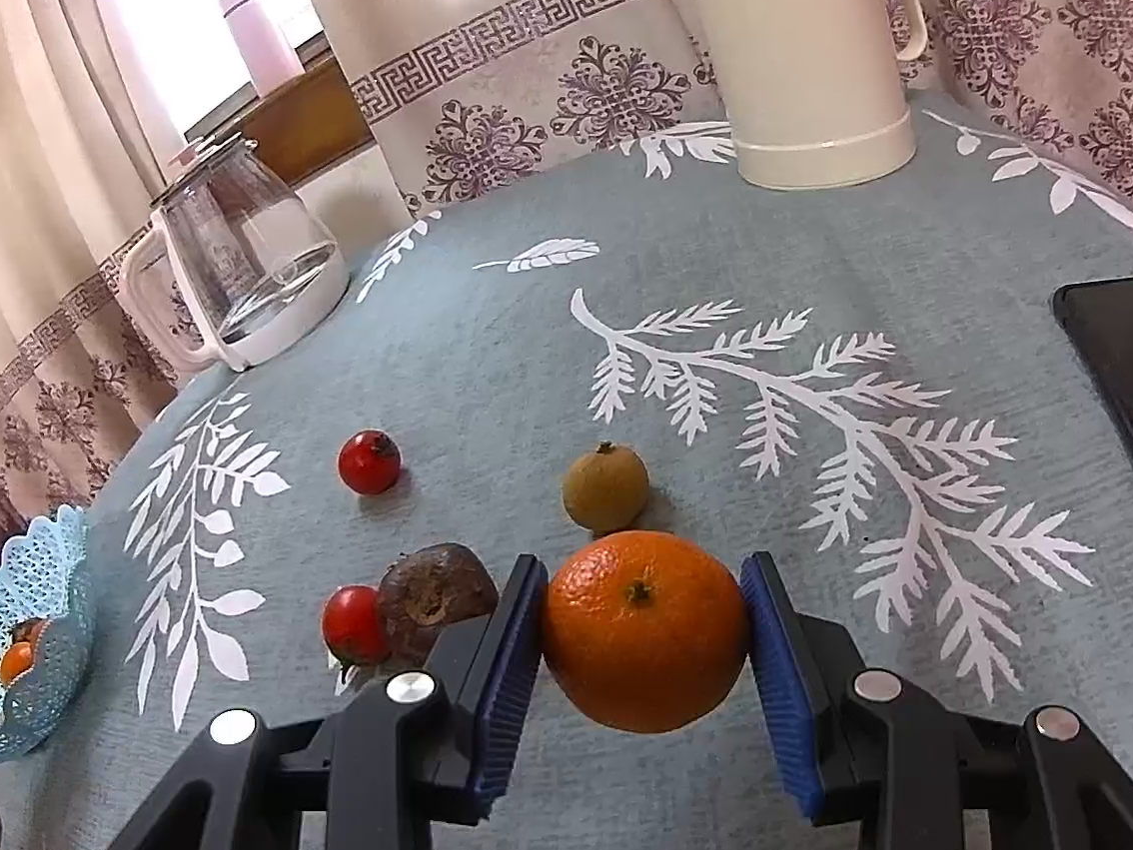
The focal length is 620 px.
Operator: To get the tan fruit located at [607, 481] sliding toward the small red fruit located at [369, 459], which side of it do I hit, right or left, camera view?
Robot: right
Operator: Looking from the camera, where would a wedge on the tan fruit located at [607, 481] stop it from drifting sideways into the small red fruit located at [369, 459], left or right?
Robot: left
